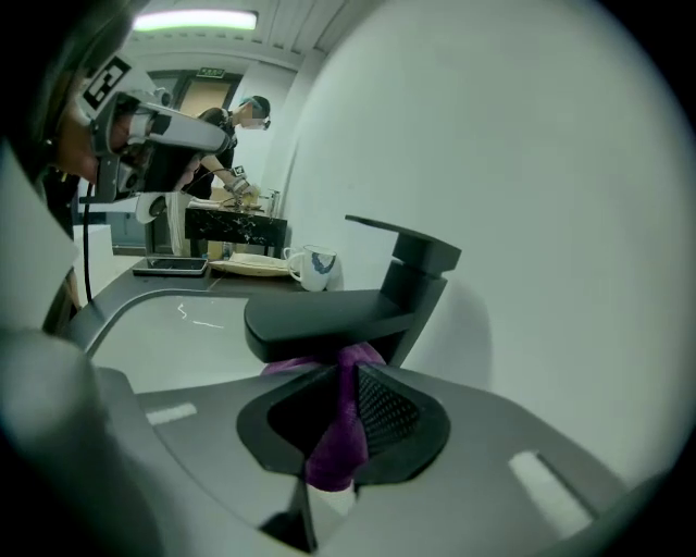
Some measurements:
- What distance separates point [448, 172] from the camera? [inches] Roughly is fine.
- about 6 in
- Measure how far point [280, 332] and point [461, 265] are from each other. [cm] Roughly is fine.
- about 18 cm
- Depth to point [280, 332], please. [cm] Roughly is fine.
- about 7 cm
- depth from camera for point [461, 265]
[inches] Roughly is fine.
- about 6 in
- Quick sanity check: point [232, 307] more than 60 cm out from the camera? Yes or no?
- no
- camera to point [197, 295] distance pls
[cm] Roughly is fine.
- about 23 cm
